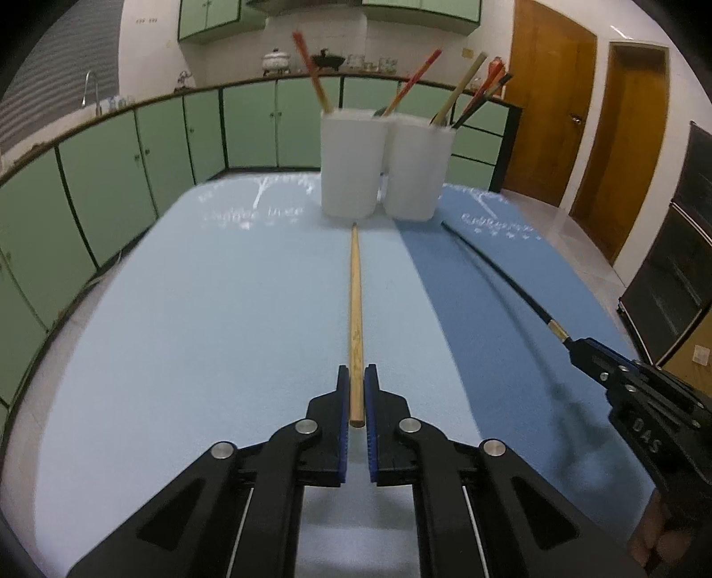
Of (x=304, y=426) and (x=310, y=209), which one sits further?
(x=310, y=209)

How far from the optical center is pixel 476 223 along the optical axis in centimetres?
33.7

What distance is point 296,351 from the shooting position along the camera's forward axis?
17.8 centimetres

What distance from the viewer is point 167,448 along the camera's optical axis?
0.12m

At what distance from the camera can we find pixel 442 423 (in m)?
0.15

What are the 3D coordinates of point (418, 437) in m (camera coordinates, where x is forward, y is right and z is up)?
(0.070, 0.018, -0.038)

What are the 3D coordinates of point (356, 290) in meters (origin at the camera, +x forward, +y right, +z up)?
(0.201, 0.000, 0.009)

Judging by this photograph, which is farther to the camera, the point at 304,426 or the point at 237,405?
the point at 237,405

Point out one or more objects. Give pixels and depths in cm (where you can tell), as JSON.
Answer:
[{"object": "light wooden chopstick", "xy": [355, 307]}, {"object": "light blue mat", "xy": [223, 311], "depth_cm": 19.7}]

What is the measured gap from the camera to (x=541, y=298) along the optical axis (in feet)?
0.78

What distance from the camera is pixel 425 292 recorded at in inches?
8.97

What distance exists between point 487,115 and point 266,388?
1.95 metres

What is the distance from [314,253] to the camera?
0.26m

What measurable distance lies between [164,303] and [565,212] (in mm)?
3051

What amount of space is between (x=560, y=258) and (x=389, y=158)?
274 mm

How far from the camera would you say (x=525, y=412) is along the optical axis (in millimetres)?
149

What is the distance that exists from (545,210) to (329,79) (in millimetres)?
2042

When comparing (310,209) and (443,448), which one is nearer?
(443,448)
